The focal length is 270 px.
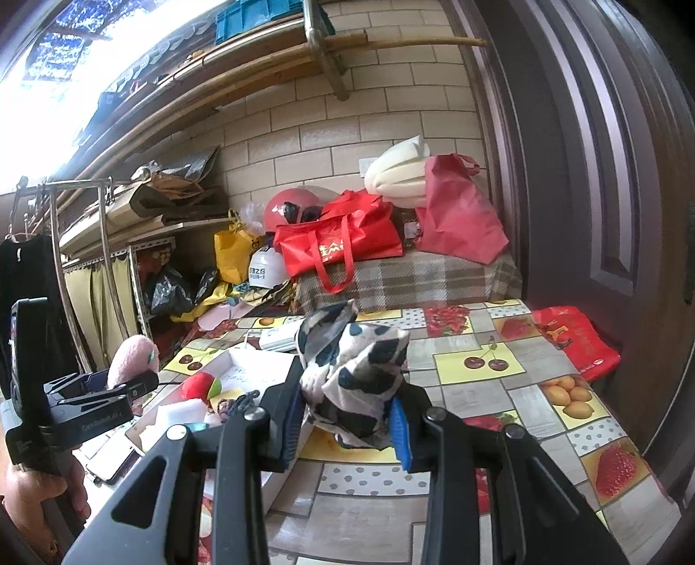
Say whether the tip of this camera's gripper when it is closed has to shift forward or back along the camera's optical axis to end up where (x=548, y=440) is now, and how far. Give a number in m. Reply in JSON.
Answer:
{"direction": "forward", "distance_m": 0.098}

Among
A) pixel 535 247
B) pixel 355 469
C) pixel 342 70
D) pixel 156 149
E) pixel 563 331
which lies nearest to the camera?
pixel 355 469

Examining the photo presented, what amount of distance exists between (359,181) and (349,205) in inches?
12.05

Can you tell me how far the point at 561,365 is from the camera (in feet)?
1.156

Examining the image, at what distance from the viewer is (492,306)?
1.956 feet

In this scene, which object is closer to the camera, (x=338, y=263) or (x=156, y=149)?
(x=338, y=263)

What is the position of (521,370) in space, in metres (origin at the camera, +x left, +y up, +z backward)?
(-0.307, -0.133, -0.379)

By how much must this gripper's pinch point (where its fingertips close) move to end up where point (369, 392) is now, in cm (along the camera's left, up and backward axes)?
(-0.7, 0.0, 3.6)

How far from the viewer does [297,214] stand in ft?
3.074

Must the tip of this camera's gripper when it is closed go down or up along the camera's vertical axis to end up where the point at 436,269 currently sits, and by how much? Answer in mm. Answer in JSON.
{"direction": "up", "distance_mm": 111}

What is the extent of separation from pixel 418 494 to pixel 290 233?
0.815 m

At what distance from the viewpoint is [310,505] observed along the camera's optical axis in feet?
0.727

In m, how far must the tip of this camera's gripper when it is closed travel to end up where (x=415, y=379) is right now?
0.340

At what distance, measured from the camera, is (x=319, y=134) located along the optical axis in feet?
3.419

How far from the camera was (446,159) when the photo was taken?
725mm

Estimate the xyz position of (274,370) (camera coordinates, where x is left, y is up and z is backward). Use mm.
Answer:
(135, -146, -484)

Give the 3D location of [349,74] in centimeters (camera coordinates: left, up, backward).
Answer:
(-1.6, 101.1, -92.5)

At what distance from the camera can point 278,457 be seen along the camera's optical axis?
0.220ft

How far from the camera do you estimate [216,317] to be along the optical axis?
0.990 meters

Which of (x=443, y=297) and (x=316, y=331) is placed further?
(x=443, y=297)

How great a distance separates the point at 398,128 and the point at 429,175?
446 mm

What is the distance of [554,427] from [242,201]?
4.521 feet

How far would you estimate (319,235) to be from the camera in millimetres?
840

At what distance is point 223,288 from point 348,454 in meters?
0.929

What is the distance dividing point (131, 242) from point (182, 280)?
307 mm

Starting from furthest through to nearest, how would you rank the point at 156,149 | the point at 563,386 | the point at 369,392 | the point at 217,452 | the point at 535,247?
1. the point at 156,149
2. the point at 535,247
3. the point at 563,386
4. the point at 369,392
5. the point at 217,452

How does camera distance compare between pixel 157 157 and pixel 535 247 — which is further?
pixel 157 157
